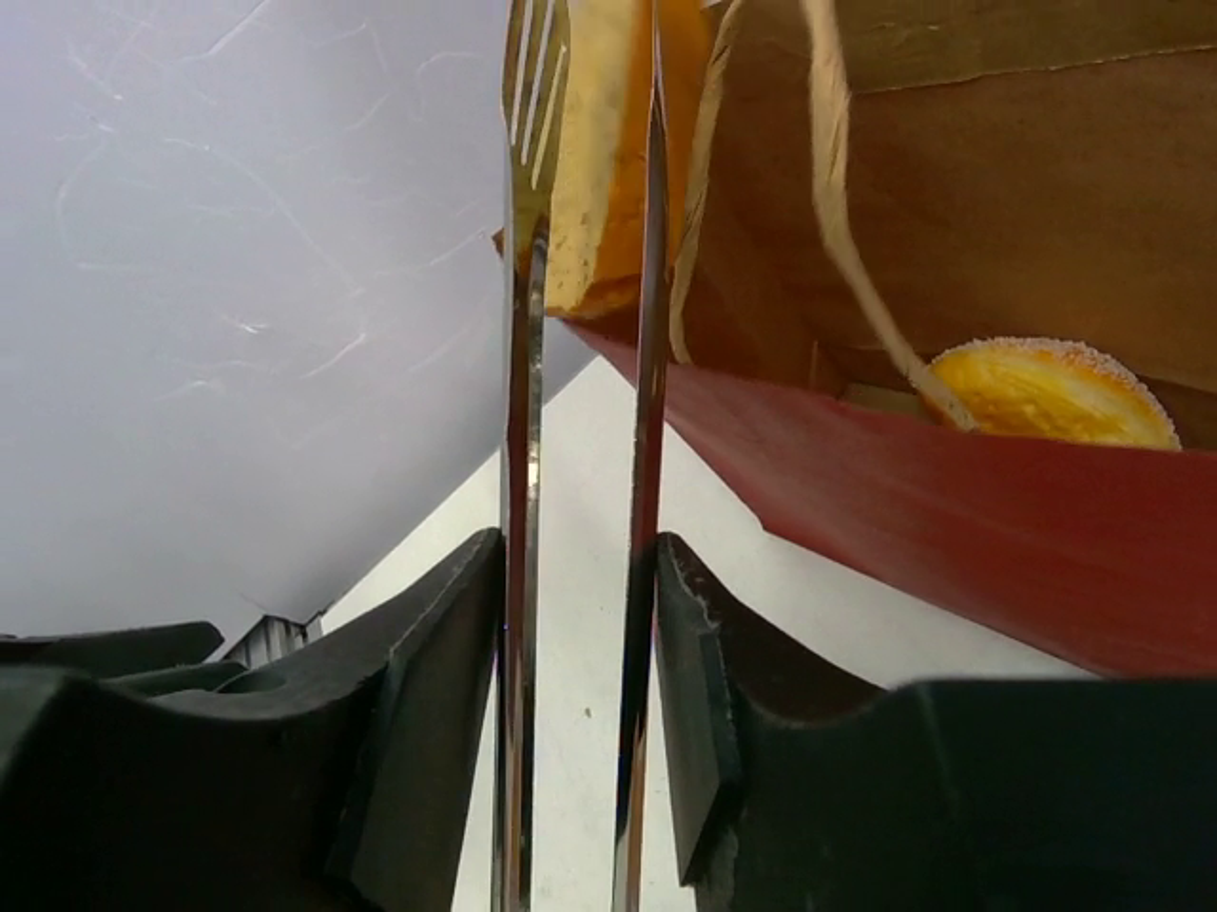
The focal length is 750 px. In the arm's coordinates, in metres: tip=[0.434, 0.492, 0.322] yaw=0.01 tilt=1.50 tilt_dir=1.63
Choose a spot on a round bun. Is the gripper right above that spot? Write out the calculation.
Round bun: at (1052, 394)
Spot straight below the gripper: (930, 793)
Gap right in the picture ≈ 0.102 m
Gap up in the picture ≈ 0.140 m
Picture right, in the arm's axes = (cos(yaw), sin(yaw)) = (cos(0.01), sin(0.01)) = (1.000, 0.010)
Picture up, in the arm's axes = (-sin(yaw), cos(yaw)) = (-0.010, 1.000)
Move = gap right × picture right + gap up × picture up = 0.102 × (1.000, 0.010) + 0.140 × (-0.010, 1.000) = (0.101, 0.141) m
New position = tip + move = (0.434, 0.492) + (0.101, 0.141) = (0.535, 0.633) m
Distance to move = √(0.101² + 0.141²) = 0.173 m
Lined up (within 0.02 m)? 0.173 ≥ 0.02, so no
